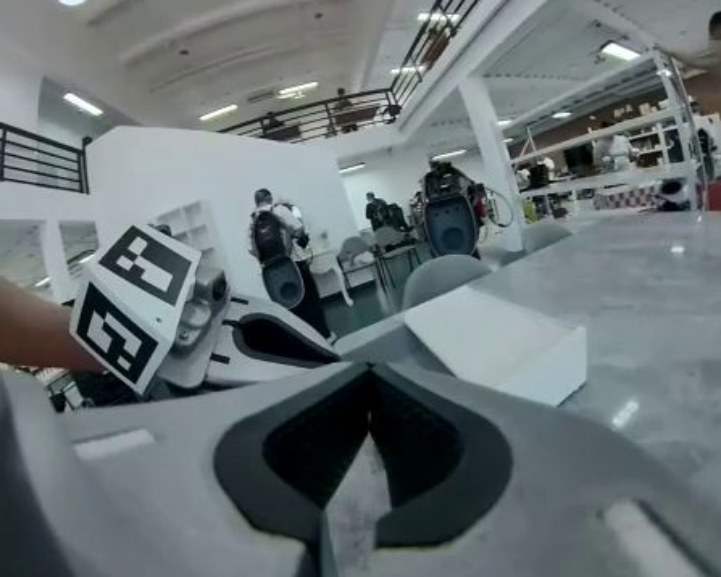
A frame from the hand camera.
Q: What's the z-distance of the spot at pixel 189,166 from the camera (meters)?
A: 2.669 meters.
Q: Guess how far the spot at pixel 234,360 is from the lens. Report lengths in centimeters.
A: 16.3 centimeters.
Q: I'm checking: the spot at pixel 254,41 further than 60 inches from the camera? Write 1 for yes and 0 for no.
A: 1
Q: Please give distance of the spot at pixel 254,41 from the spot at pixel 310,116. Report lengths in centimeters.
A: 222.3 centimeters.
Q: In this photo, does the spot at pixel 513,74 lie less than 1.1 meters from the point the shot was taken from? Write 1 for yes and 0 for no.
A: 0
